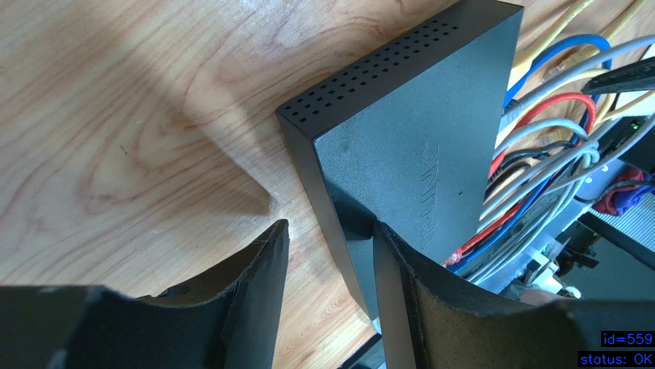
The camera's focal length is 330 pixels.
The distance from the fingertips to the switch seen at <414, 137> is 2 inches.
